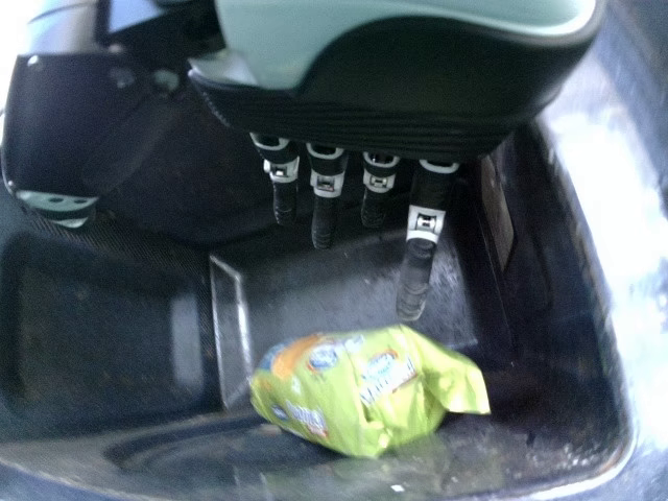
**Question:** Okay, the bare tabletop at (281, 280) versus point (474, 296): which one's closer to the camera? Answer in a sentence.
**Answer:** I can't see the bare tabletop here.

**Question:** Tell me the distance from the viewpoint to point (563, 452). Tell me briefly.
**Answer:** Approximately 72 mm.

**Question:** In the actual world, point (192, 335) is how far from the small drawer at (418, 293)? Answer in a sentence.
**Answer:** I'd need a view that shows the small drawer, and this one doesn't.

